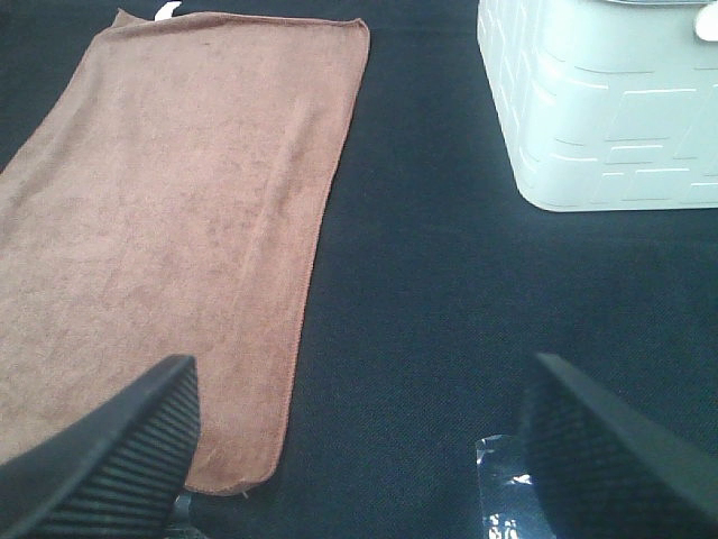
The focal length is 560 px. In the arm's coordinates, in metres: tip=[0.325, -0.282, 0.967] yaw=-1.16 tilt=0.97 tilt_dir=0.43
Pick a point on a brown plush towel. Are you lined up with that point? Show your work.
Brown plush towel: pixel (163, 199)
Going straight down, the gripper lands: below the image
Offset right in the image ~ -0.167 m
Offset up in the image ~ 0.270 m
Image right, in the arm's axes = (cos(yaw), sin(yaw)) = (cos(-1.16), sin(-1.16)) = (0.399, -0.917)
Image up, in the arm's axes = (-sin(yaw), cos(yaw)) = (0.917, 0.399)
Move = offset right * image right + offset up * image up = -0.167 * (0.399, -0.917) + 0.270 * (0.917, 0.399) = (0.181, 0.261) m
Goal = tip + move = (0.325, -0.282) + (0.181, 0.261) = (0.506, -0.021) m
Length of the move = sqrt(0.181**2 + 0.261**2) = 0.318 m
Lined up (within 0.02 m)? 0.318 >= 0.02, so no
